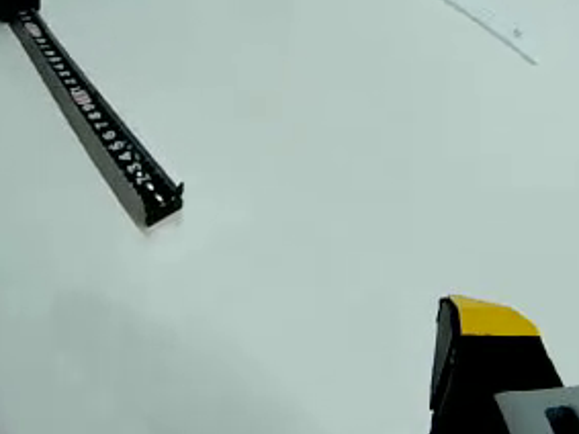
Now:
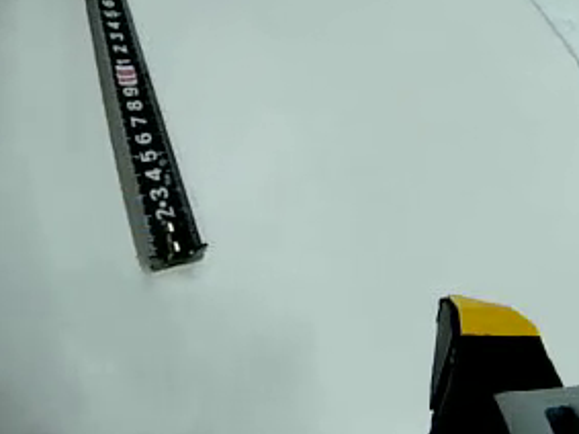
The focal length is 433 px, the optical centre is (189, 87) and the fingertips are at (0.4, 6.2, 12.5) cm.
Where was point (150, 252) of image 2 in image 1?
[143, 213]
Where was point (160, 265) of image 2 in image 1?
[153, 219]
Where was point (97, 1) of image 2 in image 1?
[40, 53]
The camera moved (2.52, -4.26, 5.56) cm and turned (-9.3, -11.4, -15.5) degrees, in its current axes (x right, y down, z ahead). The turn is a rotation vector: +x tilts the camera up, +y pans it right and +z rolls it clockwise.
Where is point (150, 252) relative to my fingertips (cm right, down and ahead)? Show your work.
Same point in image 1: (143, 213)
Lens distortion: small
Without the rotation = (143, 213) rotated by (9.3, 11.4, 15.5) degrees = (207, 135)
Shift in y = 135 - 252 = -117 px
Pixels from centre = 135 - 87 = 48 px
Depth = (focal length * move down - pixels from centre * move ahead) / shift = (433 * (-4.26) - 48 * 5.56) / (-117) = (-1844.58 - 266.88) / (-117) = -2111.46 / (-117) = 18.0 cm
Right of the camera ≈ -1.7 cm
Down from the camera ≈ 7.2 cm
Offset = (right, down, depth) - fingertips = (-1.7, 7.2, 18.0) - (0.4, 6.2, 12.5) = (-2.1, 1.0, 5.5) cm
Is that point where the fingertips would close? no
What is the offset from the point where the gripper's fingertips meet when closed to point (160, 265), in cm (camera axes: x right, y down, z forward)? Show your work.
Same point in image 1: (153, 219)
Lens distortion: small
Without the rotation = (153, 219) rotated by (9.3, 11.4, 15.5) degrees = (215, 143)
Shift in y = 143 - 265 = -122 px
Pixels from centre = 143 - 87 = 56 px
Depth = (focal length * move down - pixels from centre * move ahead) / shift = (433 * (-4.26) - 56 * 5.56) / (-122) = (-1844.58 - 311.36) / (-122) = -2155.94 / (-122) = 17.7 cm
Right of the camera ≈ -1.2 cm
Down from the camera ≈ 7.7 cm
Offset = (right, down, depth) - fingertips = (-1.2, 7.7, 17.7) - (0.4, 6.2, 12.5) = (-1.6, 1.5, 5.2) cm
Is that point where the fingertips would close? no
